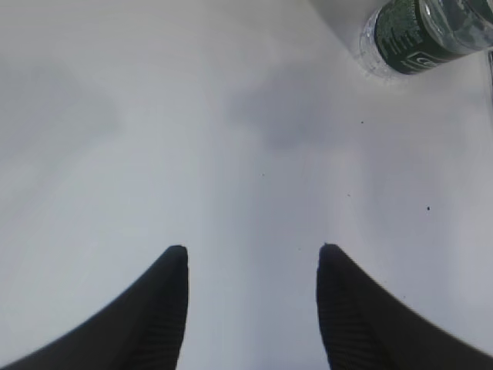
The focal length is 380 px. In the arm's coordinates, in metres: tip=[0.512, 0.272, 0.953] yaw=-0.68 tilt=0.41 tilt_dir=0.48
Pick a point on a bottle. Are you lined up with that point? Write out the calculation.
Bottle: at (411, 36)
Where the gripper would land: (210, 214)
Gap right in the picture: about 0.124 m
Gap up in the picture: about 0.122 m
Picture right, in the arm's axes = (cos(yaw), sin(yaw)) = (cos(-0.68), sin(-0.68)) = (0.778, -0.629)
Picture up, in the arm's axes = (-sin(yaw), cos(yaw)) = (0.629, 0.778)
Move = gap right * picture right + gap up * picture up = 0.124 * (0.778, -0.629) + 0.122 * (0.629, 0.778) = (0.173, 0.017) m
Goal = tip + move = (0.512, 0.272) + (0.173, 0.017) = (0.685, 0.289) m
Length of the move = sqrt(0.173^2 + 0.017^2) = 0.174 m
Lined up (within 0.02 m)? 0.174 >= 0.02, so no
